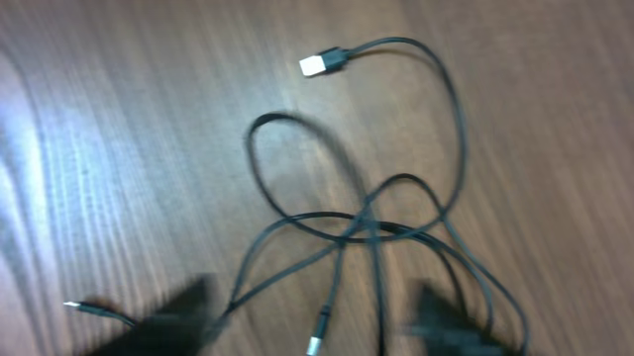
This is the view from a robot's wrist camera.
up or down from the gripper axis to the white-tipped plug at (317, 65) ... up
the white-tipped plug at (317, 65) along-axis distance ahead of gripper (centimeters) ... 18.4
